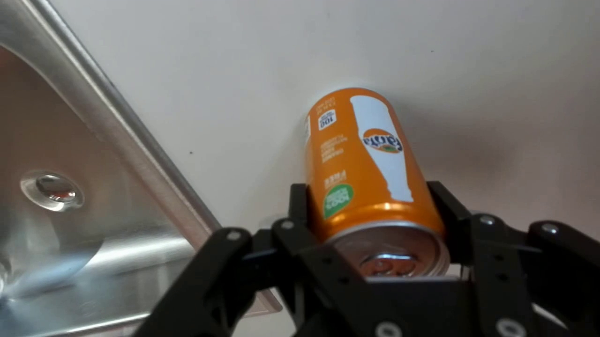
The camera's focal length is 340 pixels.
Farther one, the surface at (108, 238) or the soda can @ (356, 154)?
surface at (108, 238)
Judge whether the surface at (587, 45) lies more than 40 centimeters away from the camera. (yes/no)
no
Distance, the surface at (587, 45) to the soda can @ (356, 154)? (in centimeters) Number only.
14.9
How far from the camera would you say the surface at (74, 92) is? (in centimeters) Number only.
20.0
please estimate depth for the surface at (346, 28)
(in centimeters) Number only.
17.9
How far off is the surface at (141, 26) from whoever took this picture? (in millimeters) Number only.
178
